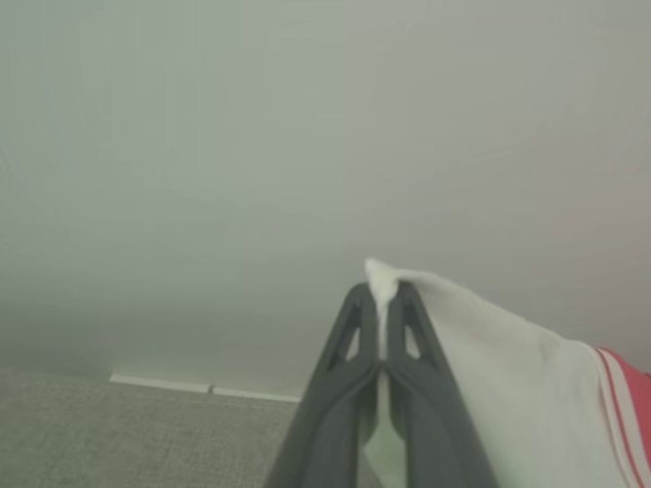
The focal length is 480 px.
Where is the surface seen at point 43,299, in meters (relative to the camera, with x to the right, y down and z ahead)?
(-0.230, 0.046, 0.427)

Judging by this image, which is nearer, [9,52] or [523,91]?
[523,91]

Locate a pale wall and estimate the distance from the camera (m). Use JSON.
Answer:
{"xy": [406, 73], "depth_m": 0.268}

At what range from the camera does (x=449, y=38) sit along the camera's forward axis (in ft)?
0.829

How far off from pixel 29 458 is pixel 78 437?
1.7 cm

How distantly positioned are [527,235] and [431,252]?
0.066 meters

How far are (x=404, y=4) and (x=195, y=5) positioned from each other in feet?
0.373

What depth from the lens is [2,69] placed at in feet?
1.064

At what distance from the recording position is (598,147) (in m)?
0.263

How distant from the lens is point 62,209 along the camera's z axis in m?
0.377

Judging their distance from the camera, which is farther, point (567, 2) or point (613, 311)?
point (613, 311)

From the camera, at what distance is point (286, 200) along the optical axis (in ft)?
1.088

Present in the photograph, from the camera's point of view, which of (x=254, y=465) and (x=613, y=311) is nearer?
(x=254, y=465)

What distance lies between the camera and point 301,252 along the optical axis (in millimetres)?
354

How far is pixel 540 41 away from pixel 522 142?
0.187 ft

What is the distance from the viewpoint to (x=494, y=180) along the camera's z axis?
28.9 cm

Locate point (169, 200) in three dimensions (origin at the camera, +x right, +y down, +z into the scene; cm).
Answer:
(-10.7, -3.0, 35.3)

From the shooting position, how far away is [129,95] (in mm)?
314
